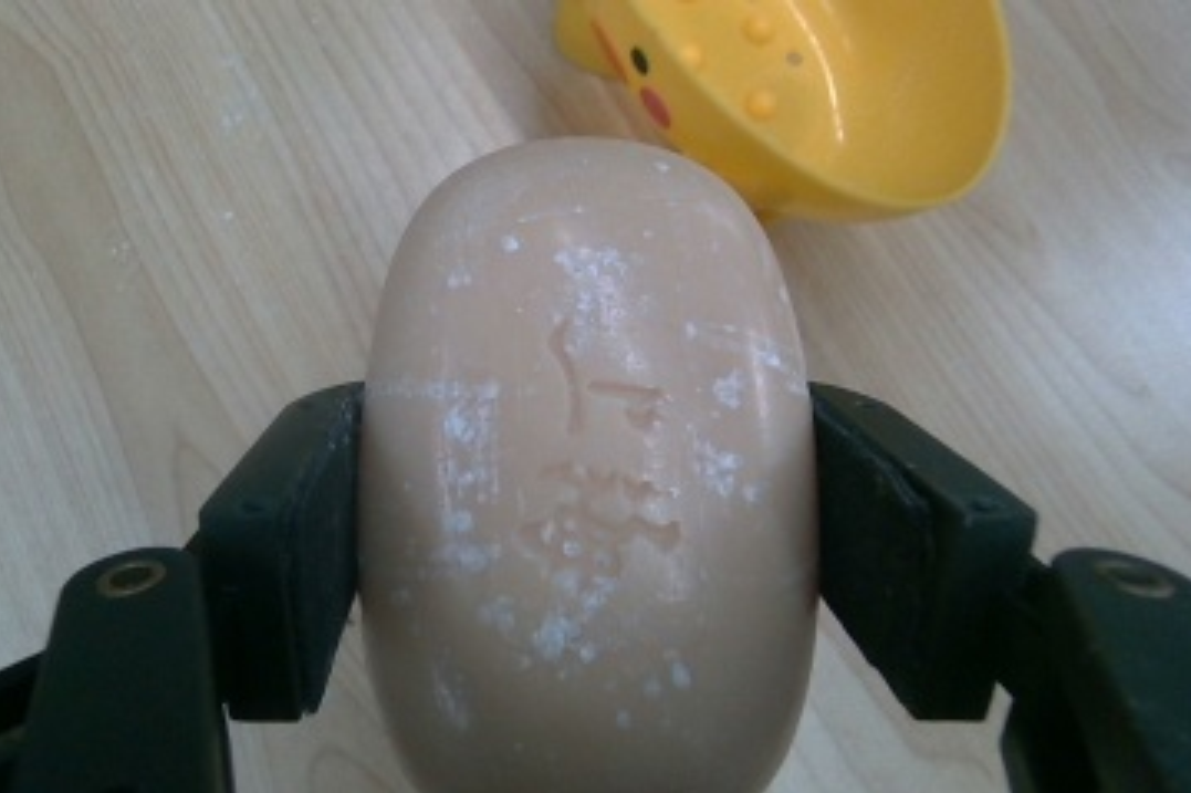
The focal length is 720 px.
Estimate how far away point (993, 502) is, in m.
0.067
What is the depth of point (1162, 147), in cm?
20.9
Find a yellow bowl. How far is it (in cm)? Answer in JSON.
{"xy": [831, 91], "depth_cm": 17.3}
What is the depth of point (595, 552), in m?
0.075
